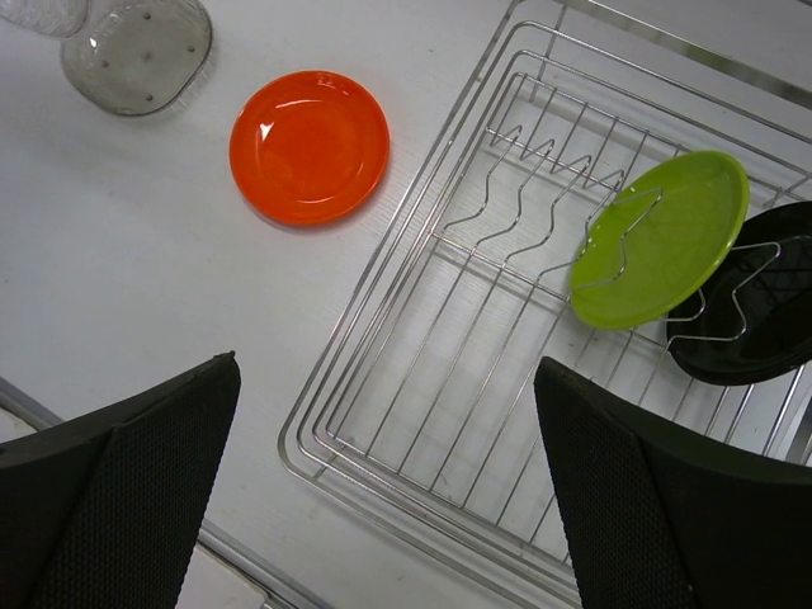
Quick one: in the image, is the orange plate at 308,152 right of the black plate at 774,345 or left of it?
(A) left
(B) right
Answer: (A) left
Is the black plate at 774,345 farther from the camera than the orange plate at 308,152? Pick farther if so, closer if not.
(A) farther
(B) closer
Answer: (B) closer
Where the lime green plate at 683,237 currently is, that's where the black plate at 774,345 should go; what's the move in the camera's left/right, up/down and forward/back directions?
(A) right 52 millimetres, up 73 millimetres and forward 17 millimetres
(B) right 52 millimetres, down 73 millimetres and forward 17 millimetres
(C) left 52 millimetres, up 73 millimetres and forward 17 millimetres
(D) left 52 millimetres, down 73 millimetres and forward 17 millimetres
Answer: (C) left 52 millimetres, up 73 millimetres and forward 17 millimetres
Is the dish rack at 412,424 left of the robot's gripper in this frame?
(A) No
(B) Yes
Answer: (A) No
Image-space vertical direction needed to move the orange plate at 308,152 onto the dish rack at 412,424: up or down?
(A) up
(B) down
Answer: (B) down
